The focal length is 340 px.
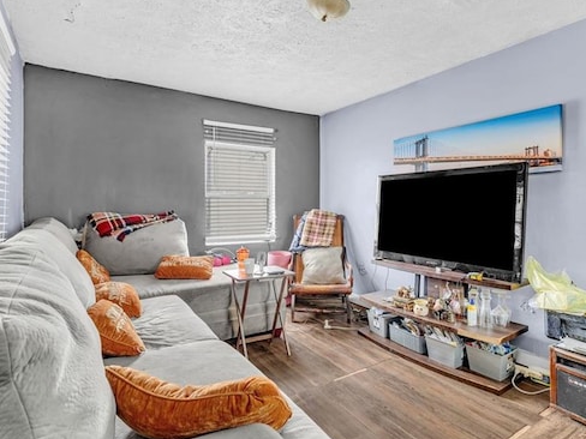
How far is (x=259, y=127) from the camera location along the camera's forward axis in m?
4.19

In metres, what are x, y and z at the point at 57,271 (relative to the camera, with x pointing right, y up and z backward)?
(-0.88, -0.19, -1.28)

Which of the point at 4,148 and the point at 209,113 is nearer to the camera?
the point at 4,148

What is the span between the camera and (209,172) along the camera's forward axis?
3902 mm

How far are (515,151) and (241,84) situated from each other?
2.51 m

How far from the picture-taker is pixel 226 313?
290cm

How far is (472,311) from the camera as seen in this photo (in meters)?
2.59

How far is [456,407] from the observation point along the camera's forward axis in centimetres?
215

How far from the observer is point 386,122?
3.73 m

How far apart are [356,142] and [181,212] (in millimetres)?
2189

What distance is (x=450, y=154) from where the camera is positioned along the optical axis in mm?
3064

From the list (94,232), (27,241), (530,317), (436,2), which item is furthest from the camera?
(94,232)

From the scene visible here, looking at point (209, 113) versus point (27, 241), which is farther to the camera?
point (209, 113)

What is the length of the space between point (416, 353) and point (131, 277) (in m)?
2.50

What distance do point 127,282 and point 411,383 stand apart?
2.33 metres

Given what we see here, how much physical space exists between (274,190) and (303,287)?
1.38 m

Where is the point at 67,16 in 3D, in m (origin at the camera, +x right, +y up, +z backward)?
(-1.47, 1.33, -2.18)

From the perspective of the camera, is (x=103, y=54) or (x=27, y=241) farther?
(x=103, y=54)

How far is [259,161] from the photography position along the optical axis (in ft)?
14.0

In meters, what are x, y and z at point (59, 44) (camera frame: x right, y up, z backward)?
(-1.81, 1.36, -2.59)

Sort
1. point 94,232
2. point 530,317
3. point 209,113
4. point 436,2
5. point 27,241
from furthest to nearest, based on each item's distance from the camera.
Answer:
point 209,113, point 94,232, point 530,317, point 436,2, point 27,241

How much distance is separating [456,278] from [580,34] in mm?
1869

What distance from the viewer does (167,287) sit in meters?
2.73
